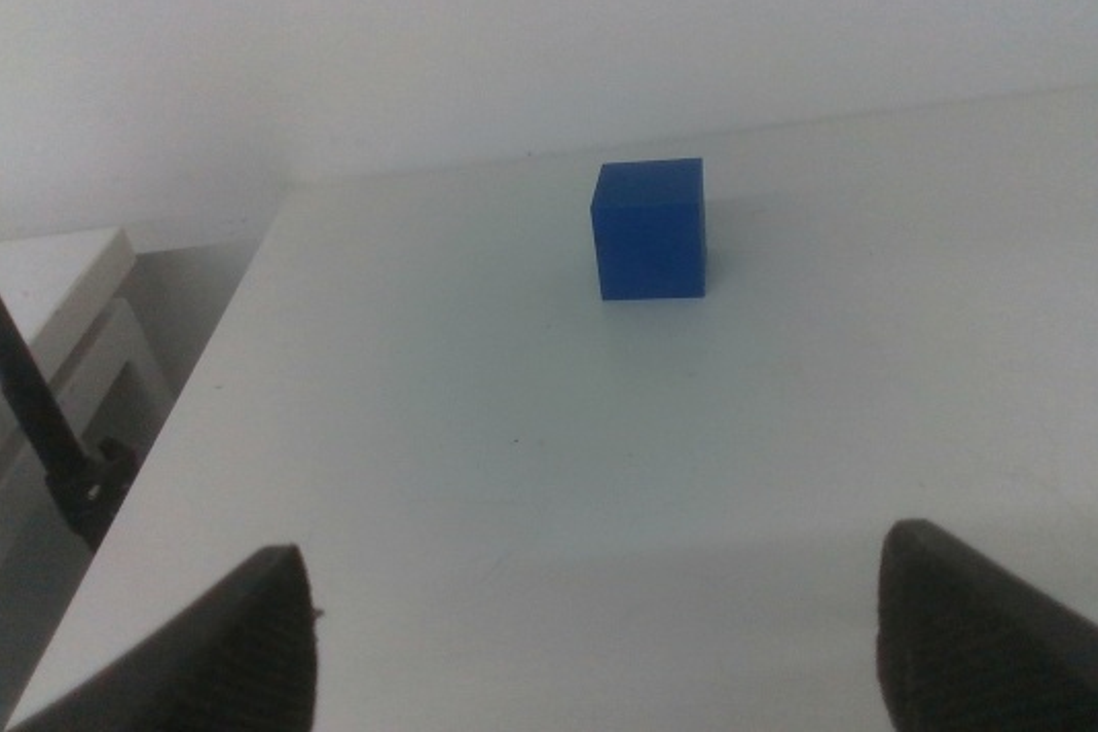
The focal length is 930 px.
the blue cube physical width (centimetres)	4.9
the dark rod depth from viewpoint (centimetres)	41.2
